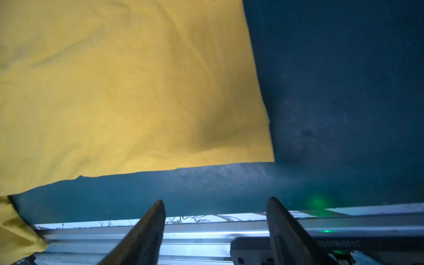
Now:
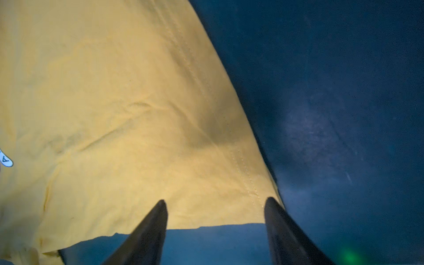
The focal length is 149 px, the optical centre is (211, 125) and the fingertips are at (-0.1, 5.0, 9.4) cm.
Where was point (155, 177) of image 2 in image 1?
[131, 108]
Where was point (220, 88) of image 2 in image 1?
out of view
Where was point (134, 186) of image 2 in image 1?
[105, 119]
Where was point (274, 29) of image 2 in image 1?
out of view
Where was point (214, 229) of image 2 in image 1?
[193, 170]
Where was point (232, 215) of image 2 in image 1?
[217, 155]
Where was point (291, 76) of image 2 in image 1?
out of view
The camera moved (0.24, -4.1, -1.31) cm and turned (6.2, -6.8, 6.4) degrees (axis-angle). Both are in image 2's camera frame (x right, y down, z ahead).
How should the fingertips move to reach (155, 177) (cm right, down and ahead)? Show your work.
In image 1: (131, 108)
Lens distortion: small, but non-square pixels can throw off triangulation
Estimated depth ≈ 14.6 cm
Right of the camera ≈ -5.6 cm
Down from the camera ≈ 4.8 cm
From the fingertips = (right, down, depth) - fingertips = (-5.6, 4.8, 14.6) - (-0.1, 5.0, 9.4) = (-5.5, -0.2, 5.2) cm
Would the fingertips close on that exact spot? no
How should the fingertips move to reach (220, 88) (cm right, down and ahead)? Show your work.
In image 1: out of view, so can't triangulate
Estimated depth ≈ 10.8 cm
Right of the camera ≈ 0.7 cm
Down from the camera ≈ -2.5 cm
From the fingertips = (right, down, depth) - fingertips = (0.7, -2.5, 10.8) - (-0.1, 5.0, 9.4) = (0.8, -7.5, 1.4) cm
Would the fingertips close on that exact spot? no
